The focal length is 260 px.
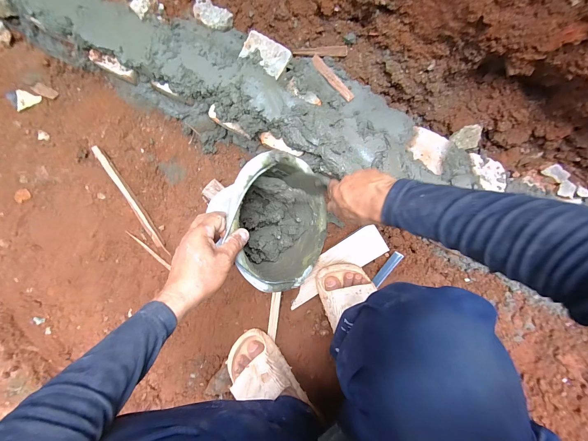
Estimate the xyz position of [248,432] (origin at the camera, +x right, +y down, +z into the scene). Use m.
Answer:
(-0.061, 0.283, 0.350)

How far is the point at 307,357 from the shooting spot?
61.9 centimetres

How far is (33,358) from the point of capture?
0.69 meters

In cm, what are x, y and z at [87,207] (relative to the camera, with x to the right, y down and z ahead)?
(-49.5, -3.0, 62.6)

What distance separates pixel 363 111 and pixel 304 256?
0.35m

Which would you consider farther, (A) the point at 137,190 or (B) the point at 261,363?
(A) the point at 137,190

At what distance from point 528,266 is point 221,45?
25.90 inches

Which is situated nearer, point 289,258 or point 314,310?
point 289,258

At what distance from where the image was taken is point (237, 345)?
59.6 centimetres

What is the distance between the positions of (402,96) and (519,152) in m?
0.31

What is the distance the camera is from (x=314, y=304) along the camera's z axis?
62.9cm

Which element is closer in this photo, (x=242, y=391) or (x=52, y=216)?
(x=242, y=391)

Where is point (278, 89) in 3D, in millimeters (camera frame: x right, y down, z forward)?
(-33, -278, 555)

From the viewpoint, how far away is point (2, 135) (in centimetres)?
60.7

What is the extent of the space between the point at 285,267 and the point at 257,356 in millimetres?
215

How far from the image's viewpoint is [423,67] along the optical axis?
0.54m

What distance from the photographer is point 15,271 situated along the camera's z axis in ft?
2.04

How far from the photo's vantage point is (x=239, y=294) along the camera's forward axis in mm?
617

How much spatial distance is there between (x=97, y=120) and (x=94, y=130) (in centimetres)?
2.6

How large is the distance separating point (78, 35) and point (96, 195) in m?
0.34

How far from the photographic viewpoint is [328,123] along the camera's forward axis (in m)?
0.57
